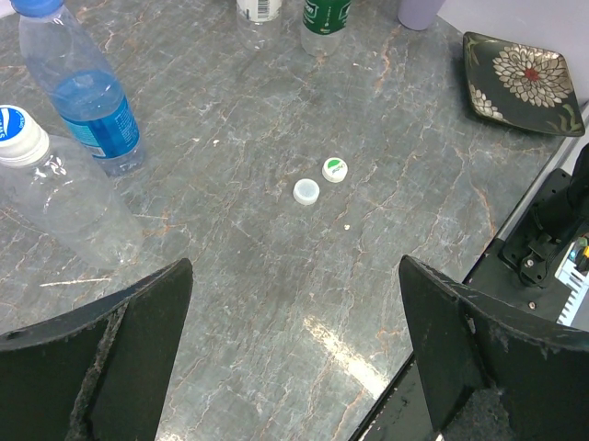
Which way to the cap at (23,138) from the tool tip, left or right?
left

How far past the fingertips, in the pointing direction, is the cap at (23,138) (cm)?
8.9

